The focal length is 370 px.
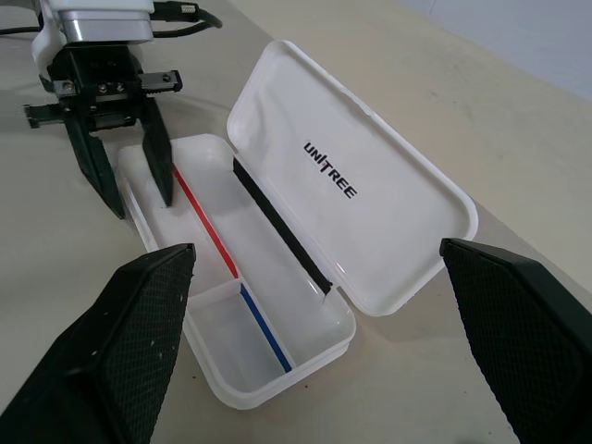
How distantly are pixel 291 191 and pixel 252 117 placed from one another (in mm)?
71

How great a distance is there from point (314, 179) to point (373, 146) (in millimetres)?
47

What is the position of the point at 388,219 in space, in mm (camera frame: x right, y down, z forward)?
(54, -1, 202)

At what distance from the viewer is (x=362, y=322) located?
22.4 centimetres

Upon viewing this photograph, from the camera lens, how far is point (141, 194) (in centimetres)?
26.0

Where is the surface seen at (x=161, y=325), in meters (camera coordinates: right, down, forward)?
(-0.028, 0.022, 0.077)

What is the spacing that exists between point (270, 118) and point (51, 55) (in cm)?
13.9

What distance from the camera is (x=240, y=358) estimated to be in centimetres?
19.4

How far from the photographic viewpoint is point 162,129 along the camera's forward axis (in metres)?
0.261

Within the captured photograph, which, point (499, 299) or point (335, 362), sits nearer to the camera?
point (499, 299)

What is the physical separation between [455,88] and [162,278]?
20.07 inches

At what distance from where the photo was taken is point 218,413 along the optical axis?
174 mm

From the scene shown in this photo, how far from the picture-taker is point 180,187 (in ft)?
0.883

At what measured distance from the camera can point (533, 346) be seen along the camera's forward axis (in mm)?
65

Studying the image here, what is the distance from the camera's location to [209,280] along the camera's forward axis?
223 millimetres

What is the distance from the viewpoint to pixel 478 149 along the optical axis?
15.37 inches

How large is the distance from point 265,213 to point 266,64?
0.109 metres

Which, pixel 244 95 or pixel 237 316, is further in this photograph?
pixel 244 95

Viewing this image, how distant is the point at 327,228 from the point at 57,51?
7.53 inches

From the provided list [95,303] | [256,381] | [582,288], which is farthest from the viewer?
[582,288]

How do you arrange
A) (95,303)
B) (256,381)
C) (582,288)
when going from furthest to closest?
(582,288), (256,381), (95,303)

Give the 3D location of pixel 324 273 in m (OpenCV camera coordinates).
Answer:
(0.020, 0.032, 0.225)

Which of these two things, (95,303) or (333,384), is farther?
(333,384)
